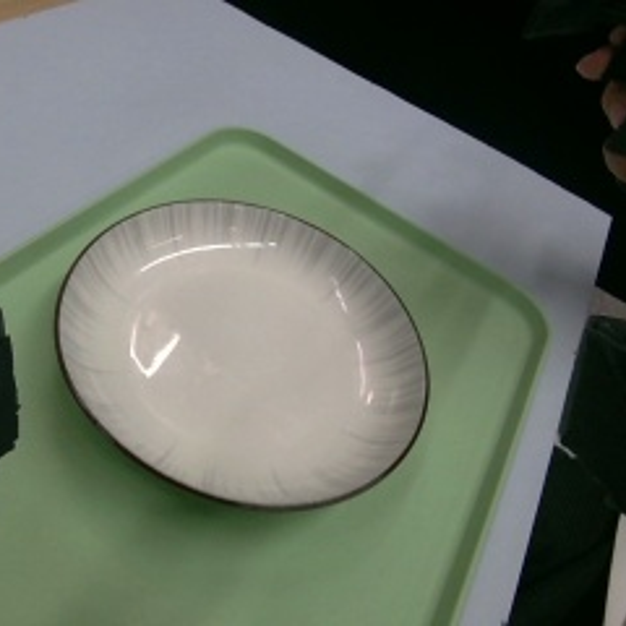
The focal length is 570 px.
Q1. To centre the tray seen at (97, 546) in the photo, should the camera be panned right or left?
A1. left

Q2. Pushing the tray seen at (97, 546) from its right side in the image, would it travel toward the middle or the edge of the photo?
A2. the edge

